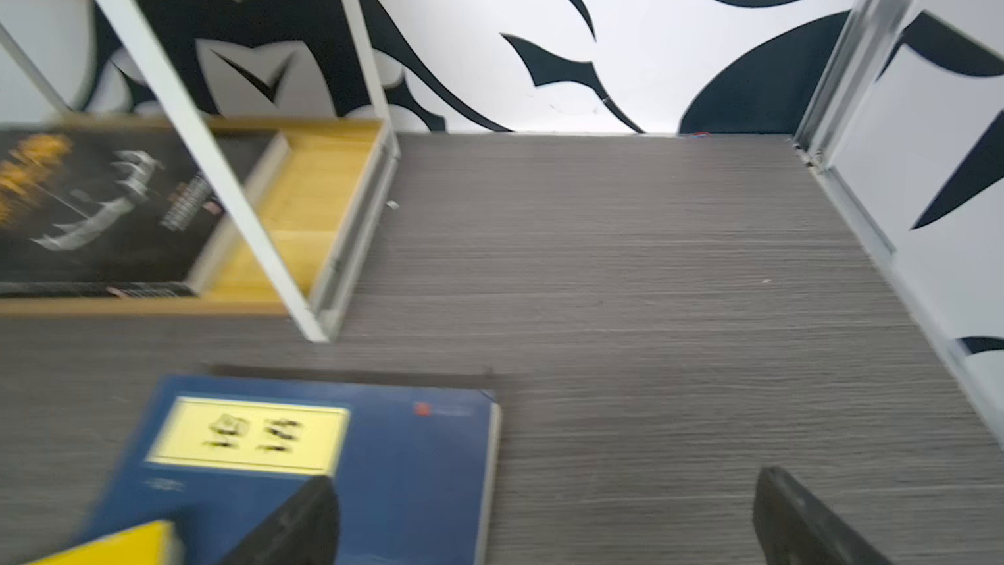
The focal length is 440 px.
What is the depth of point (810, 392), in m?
0.28
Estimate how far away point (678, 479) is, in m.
0.24
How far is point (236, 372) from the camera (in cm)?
27.3
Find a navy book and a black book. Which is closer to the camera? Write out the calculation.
Navy book: at (236, 439), depth ≈ 23.0 cm
Black book: at (78, 211), depth ≈ 29.2 cm
Compare the depths: 23.0 < 29.2
Closer to the camera: navy book
